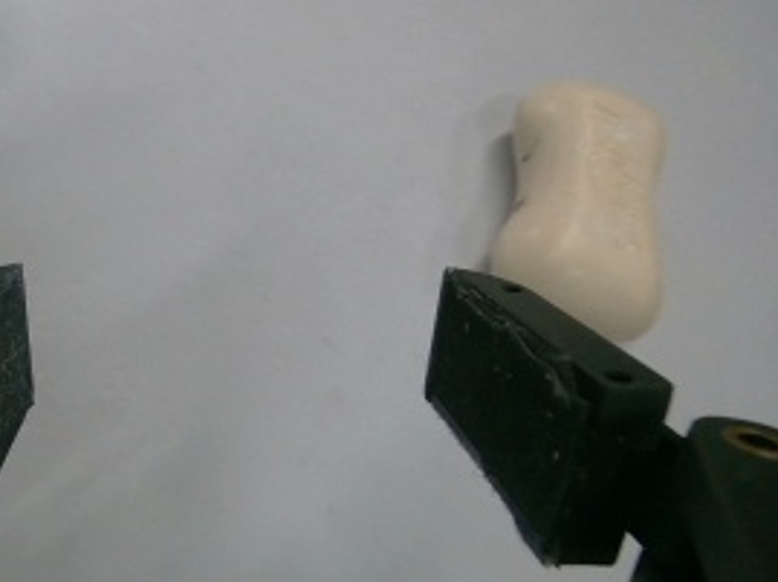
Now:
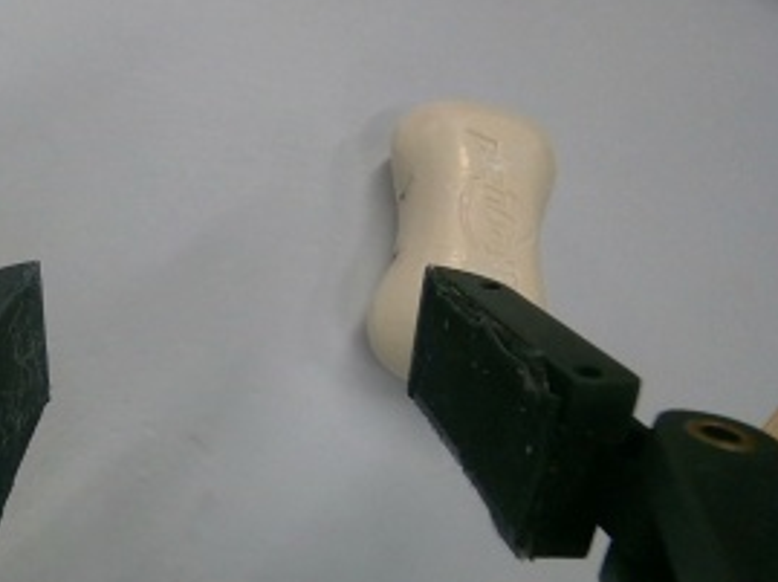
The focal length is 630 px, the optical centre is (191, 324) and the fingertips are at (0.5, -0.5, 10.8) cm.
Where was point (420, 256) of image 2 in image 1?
[546, 203]
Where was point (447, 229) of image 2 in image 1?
[574, 180]
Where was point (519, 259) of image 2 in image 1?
[639, 213]
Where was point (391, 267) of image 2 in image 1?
[516, 212]
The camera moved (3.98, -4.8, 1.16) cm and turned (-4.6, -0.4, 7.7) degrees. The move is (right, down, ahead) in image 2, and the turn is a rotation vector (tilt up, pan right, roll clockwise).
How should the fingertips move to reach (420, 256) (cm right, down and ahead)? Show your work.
Same point in image 1: (546, 203)
Lens distortion: small
Without the rotation = (546, 203) rotated by (4.6, 0.4, -7.7) degrees = (536, 101)
Parallax in y = 101 - 256 = -155 px
Pixels from centre = 101 - 324 = -223 px
Depth = (focal length * move down - pixels from centre * move ahead) / parallax = (630 * (-4.8) - (-223) * 1.16) / (-155) = (-3024 - (-258.68)) / (-155) = -2765.32 / (-155) = 17.8 cm
Right of the camera = (x - centre x) * depth / focal length = (420 - 191) * 17.8 / 630 = 6.5 cm
Down from the camera = (y - centre y) * depth / focal length = (256 - 324) * 17.8 / 630 = -1.9 cm
From the fingertips = (right, down, depth) - fingertips = (6.5, -1.9, 17.8) - (0.5, -0.5, 10.8) = (6.0, -1.4, 7.0) cm
Between the fingers? no
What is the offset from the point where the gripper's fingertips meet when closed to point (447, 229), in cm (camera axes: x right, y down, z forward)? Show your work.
Same point in image 1: (574, 180)
Lens distortion: small
Without the rotation = (574, 180) rotated by (4.6, 0.4, -7.7) degrees = (563, 73)
Parallax in y = 73 - 229 = -156 px
Pixels from centre = 73 - 324 = -251 px
Depth = (focal length * move down - pixels from centre * move ahead) / parallax = (630 * (-4.8) - (-251) * 1.16) / (-156) = (-3024 - (-291.16)) / (-156) = -2732.84 / (-156) = 17.5 cm
Right of the camera = (x - centre x) * depth / focal length = (447 - 191) * 17.5 / 630 = 7.1 cm
Down from the camera = (y - centre y) * depth / focal length = (229 - 324) * 17.5 / 630 = -2.6 cm
From the fingertips = (right, down, depth) - fingertips = (7.1, -2.6, 17.5) - (0.5, -0.5, 10.8) = (6.6, -2.1, 6.7) cm
Between the fingers? no
